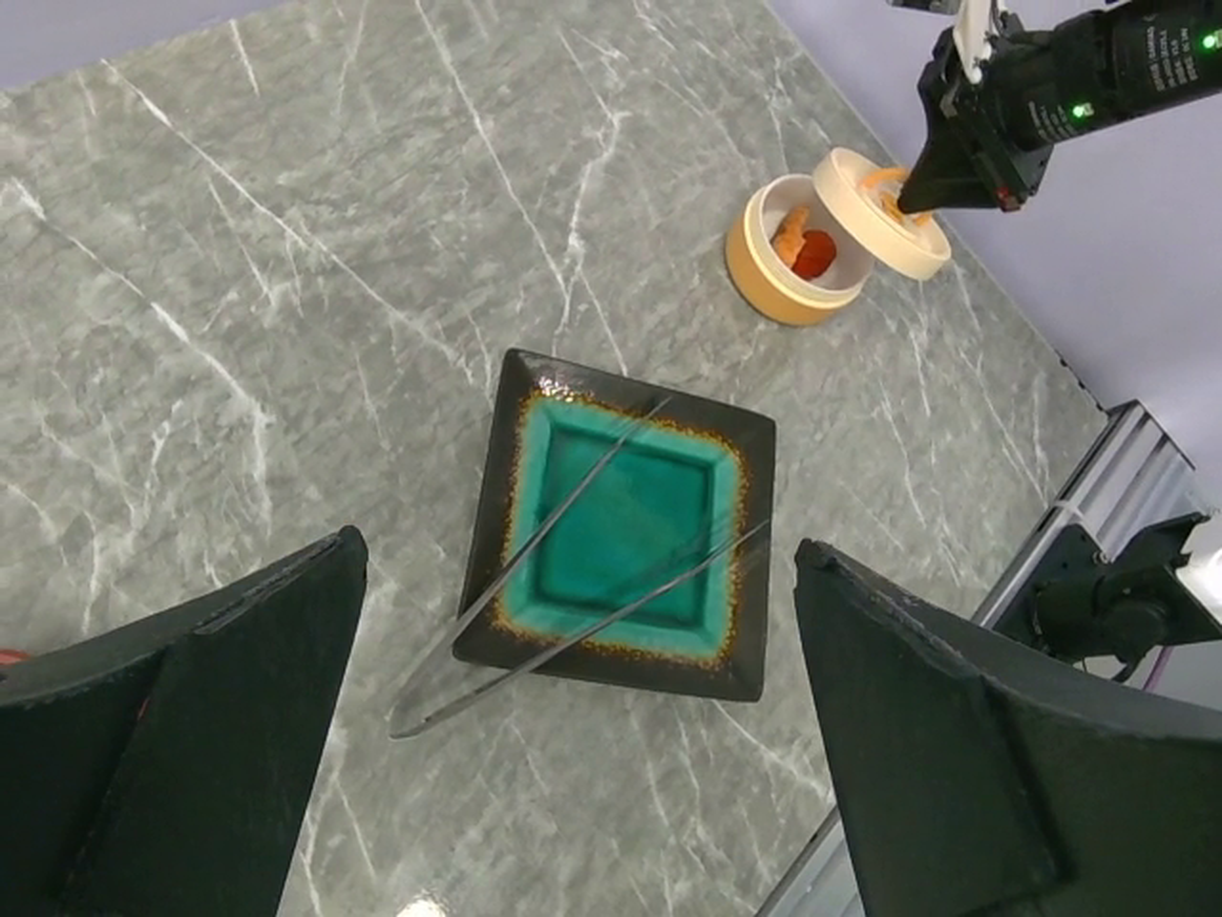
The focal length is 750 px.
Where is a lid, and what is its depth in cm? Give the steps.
Position in the image: (854, 190)
Edge pixels: (828, 154), (940, 266)
Size in pixels = √((940 − 828)² + (266 − 154)²) = 158 px
Actual size ≈ 11.1 cm
Distance = focal length × actual size ÷ size in pixels = 750 × 11.1 ÷ 158 = 52.7 cm
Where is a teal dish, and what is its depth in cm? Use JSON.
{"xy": [684, 486], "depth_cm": 53.4}
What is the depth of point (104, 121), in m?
0.478
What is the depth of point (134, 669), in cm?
8.0
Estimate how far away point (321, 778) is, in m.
0.412
